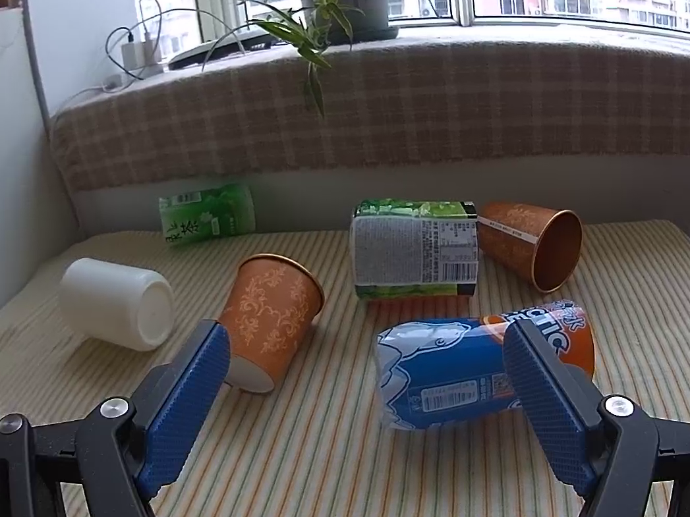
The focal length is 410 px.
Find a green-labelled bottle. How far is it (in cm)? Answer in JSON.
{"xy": [416, 249], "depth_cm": 29.5}
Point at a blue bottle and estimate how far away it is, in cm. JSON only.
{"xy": [460, 370], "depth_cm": 19.7}
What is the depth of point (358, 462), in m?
0.207
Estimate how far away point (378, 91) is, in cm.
42.3
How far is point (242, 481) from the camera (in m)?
0.196
